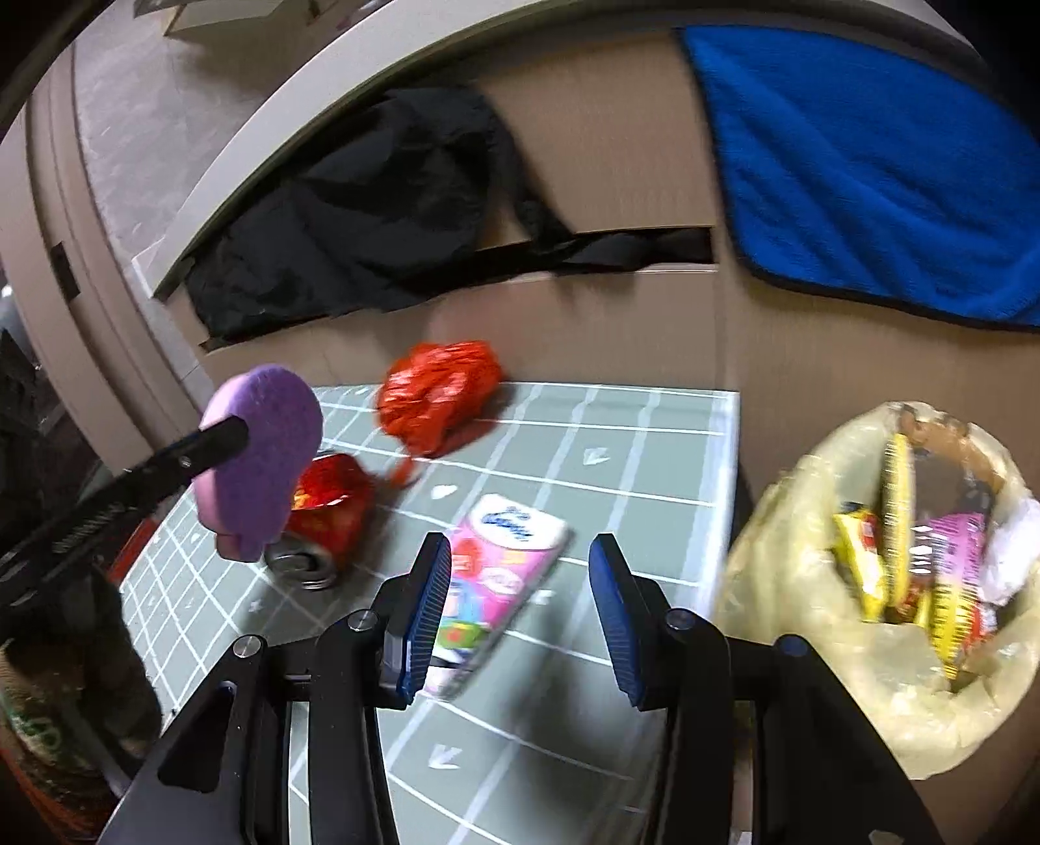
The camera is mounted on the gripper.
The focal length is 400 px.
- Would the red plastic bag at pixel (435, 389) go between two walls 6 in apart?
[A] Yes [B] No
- A
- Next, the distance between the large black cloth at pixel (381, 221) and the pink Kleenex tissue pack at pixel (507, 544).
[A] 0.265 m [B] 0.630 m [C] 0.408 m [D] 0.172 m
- A
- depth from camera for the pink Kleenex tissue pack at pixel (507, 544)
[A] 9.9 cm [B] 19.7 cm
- B
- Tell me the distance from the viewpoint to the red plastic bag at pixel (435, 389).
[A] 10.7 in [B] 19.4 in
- A
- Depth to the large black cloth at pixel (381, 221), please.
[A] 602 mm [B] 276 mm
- B
